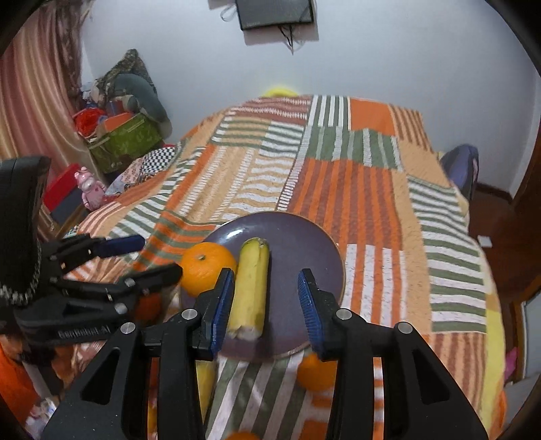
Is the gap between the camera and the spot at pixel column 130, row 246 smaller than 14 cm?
Nope
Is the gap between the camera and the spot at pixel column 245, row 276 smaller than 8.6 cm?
Nope
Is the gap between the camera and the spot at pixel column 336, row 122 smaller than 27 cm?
Nope
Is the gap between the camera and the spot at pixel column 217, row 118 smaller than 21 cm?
Nope
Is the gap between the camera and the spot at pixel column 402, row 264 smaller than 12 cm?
Nope
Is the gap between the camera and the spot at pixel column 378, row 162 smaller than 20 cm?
Nope
